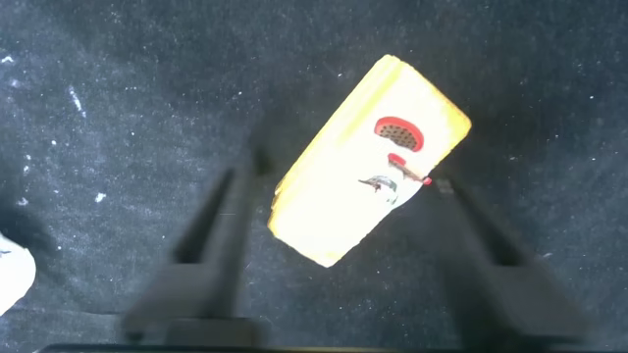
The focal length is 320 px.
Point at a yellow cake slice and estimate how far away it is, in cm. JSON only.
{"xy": [395, 127], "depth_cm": 8.5}
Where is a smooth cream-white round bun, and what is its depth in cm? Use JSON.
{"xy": [16, 258], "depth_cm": 14.3}
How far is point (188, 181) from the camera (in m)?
0.128
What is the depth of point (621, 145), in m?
0.115
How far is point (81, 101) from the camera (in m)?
0.114
